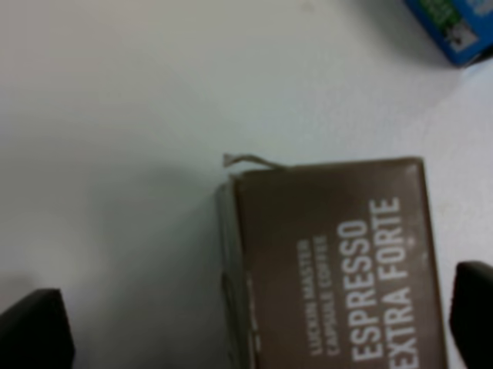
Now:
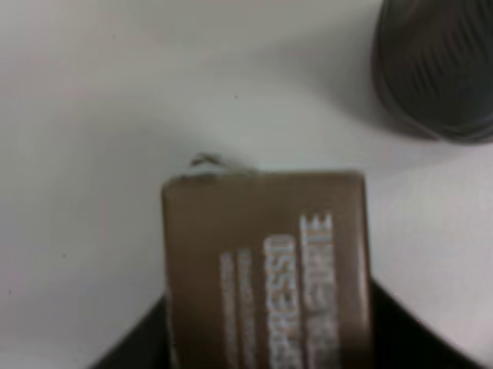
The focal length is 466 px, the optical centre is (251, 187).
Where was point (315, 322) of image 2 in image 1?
moved
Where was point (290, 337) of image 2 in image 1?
moved
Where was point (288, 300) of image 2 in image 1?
moved
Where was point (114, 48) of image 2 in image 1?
out of view
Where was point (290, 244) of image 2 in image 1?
moved
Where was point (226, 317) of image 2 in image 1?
moved
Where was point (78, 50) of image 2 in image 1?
out of view
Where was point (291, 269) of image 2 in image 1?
moved
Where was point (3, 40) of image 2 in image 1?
out of view
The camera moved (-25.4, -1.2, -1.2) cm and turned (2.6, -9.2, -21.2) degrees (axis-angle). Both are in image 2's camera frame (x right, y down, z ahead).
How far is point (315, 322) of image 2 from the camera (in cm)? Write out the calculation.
Match in image 1: it moved, so can't triangulate
Estimated depth ≈ 8.2 cm
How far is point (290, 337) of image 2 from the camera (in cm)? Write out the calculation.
Match in image 1: it moved, so can't triangulate
Estimated depth ≈ 8.2 cm
